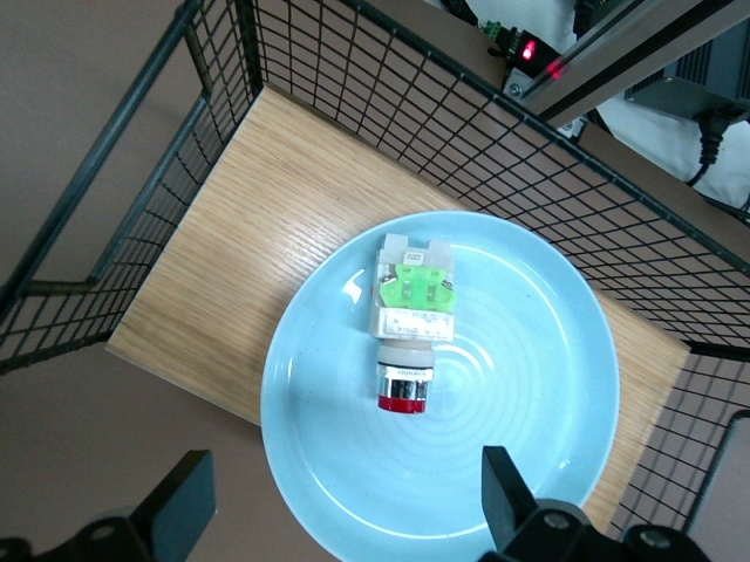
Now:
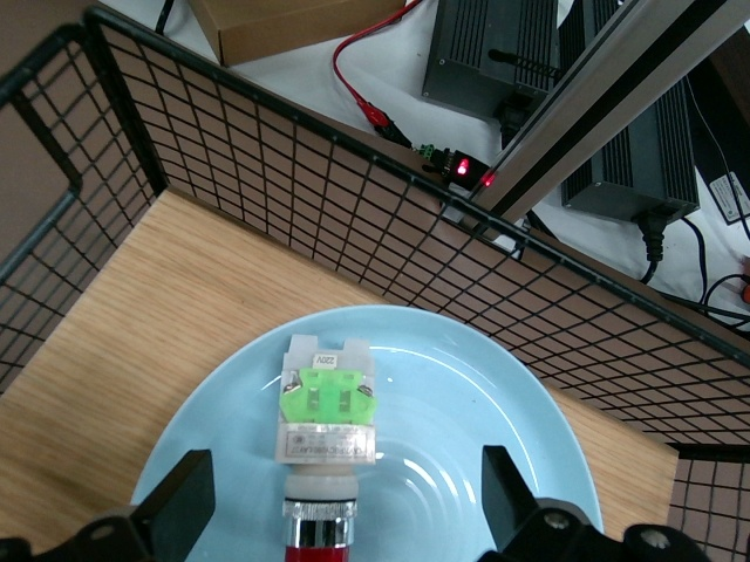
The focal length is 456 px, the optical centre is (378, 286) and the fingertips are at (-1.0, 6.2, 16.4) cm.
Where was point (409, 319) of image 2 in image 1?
[483, 223]
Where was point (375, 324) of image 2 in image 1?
[454, 227]
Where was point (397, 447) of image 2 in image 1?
[464, 329]
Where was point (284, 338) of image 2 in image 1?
[377, 236]
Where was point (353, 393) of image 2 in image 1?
[438, 287]
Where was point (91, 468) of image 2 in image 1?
[226, 329]
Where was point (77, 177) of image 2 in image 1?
[211, 86]
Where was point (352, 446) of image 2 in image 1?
[435, 329]
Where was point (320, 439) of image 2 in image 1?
[411, 322]
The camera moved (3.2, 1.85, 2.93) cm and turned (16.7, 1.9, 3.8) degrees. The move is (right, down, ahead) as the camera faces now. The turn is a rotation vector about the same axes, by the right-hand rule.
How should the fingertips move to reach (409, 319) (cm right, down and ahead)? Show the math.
In image 1: (483, 223)
Lens distortion: small
Without the rotation = (483, 223) rotated by (-16.7, -1.9, -3.8) degrees = (467, 350)
Disparity in x = 467 − 409 = 58 px
Pixels from centre = 467 − 378 = 89 px
Depth = (focal length × move right − pixels from centre × move ahead) / disparity = (456 × 3.2 − 89 × 2.93) / 58 = (1459.2 − 260.77) / 58 = 1198.43 / 58 = 20.7 cm
Right of the camera = (x − centre x) × depth / focal length = (409 − 378) × 20.7 / 456 = 1.4 cm
Down from the camera = (y − centre y) × depth / focal length = (319 − 286) × 20.7 / 456 = 1.5 cm
From the fingertips = (right, down, depth) − fingertips = (1.4, 1.5, 20.7) − (-1.0, 6.2, 16.4) = (2.4, -4.7, 4.3) cm
Between the fingers? no
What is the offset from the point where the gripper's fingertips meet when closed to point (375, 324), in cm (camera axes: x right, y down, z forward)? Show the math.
In image 1: (454, 227)
Lens distortion: small
Without the rotation = (454, 227) rotated by (-16.7, -1.9, -3.8) degrees = (439, 356)
Disparity in x = 439 − 375 = 64 px
Pixels from centre = 439 − 378 = 61 px
Depth = (focal length × move right − pixels from centre × move ahead) / disparity = (456 × 3.2 − 61 × 2.93) / 64 = (1459.2 − 178.73) / 64 = 1280.47 / 64 = 20.0 cm
Right of the camera = (x − centre x) × depth / focal length = (375 − 378) × 20.0 / 456 = -0.1 cm
Down from the camera = (y − centre y) × depth / focal length = (324 − 286) × 20.0 / 456 = 1.7 cm
From the fingertips = (right, down, depth) − fingertips = (-0.1, 1.7, 20.0) − (-1.0, 6.2, 16.4) = (0.9, -4.5, 3.6) cm
Between the fingers? no
